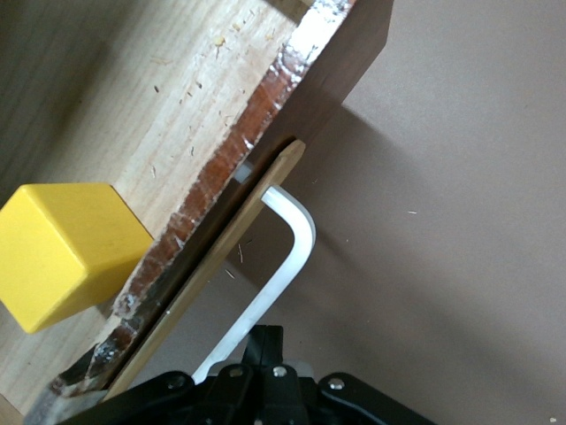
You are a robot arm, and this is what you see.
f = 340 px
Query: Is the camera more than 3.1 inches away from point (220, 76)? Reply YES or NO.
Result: YES.
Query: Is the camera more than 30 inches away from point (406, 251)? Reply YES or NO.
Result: NO.
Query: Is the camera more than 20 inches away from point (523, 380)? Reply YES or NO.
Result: NO.
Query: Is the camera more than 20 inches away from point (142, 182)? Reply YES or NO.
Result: NO.
